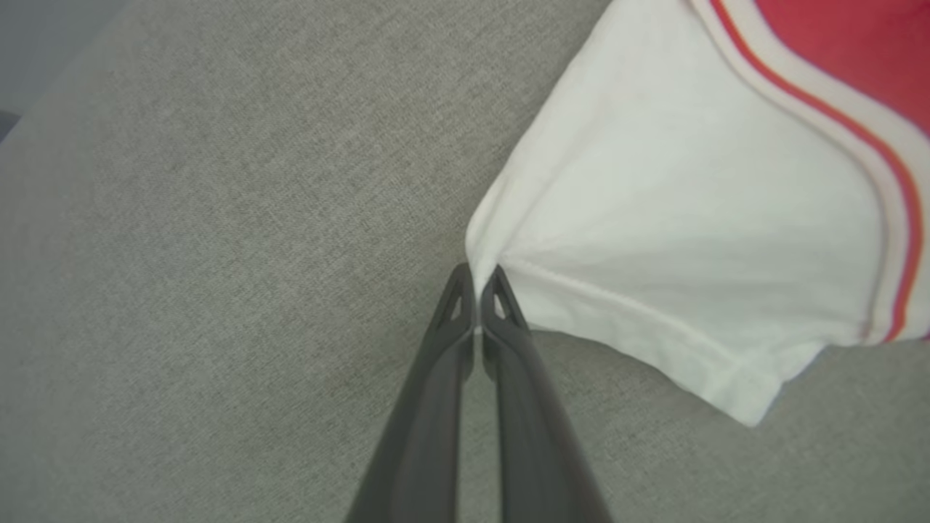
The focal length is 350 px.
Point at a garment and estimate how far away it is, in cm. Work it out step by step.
Position in the image: (699, 222)
Edges: (643, 360), (827, 75)
Span in pixels = sqrt((827 - 643)**2 + (360 - 75)**2) = 339 px
Real span ~ 11.7 cm
Depth = focal length * real span / span in pixels = 350 * 11.7 / 339 = 12.1 cm
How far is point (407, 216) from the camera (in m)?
0.131
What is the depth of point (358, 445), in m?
0.136
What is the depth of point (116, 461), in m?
0.153
